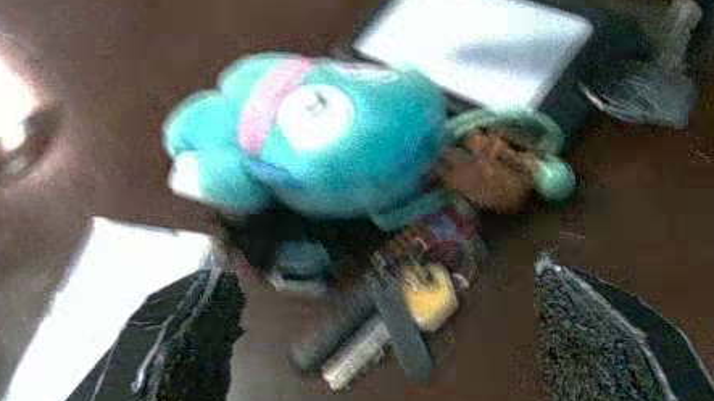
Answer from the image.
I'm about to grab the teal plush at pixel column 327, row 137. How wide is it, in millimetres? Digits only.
57
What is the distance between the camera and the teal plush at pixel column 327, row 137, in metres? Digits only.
0.215
